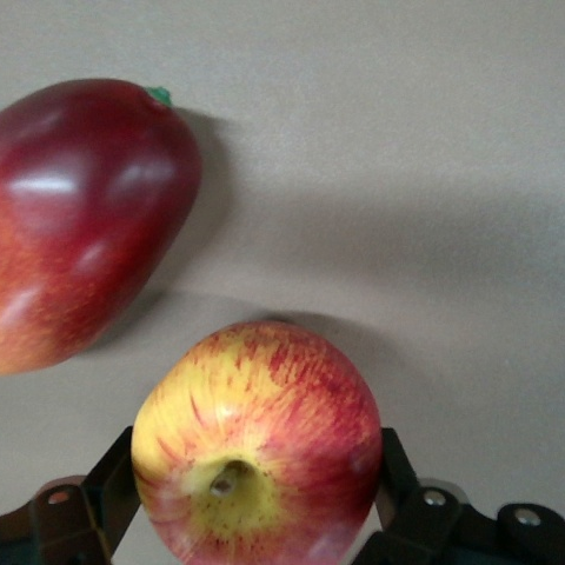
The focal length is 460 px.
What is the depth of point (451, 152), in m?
0.161
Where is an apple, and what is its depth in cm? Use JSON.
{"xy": [257, 444], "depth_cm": 11.2}
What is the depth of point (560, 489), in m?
0.180
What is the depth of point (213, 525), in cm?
11.9
